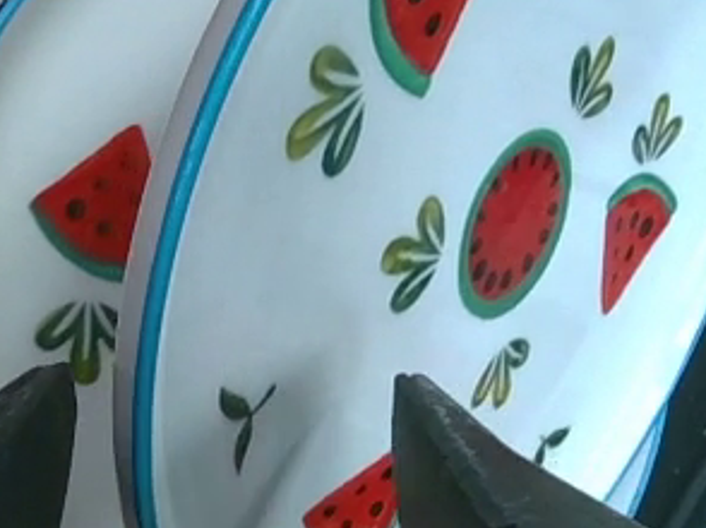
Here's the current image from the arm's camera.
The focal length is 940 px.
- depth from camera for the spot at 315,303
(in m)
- The spot at 315,303 sits about 0.156m away.
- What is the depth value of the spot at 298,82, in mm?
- Approximately 129mm.
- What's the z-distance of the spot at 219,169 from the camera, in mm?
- Approximately 125mm.
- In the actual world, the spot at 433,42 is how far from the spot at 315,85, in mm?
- approx 27mm
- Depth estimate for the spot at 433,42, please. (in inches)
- Close to 5.9in.
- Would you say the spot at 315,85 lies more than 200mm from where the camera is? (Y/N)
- N
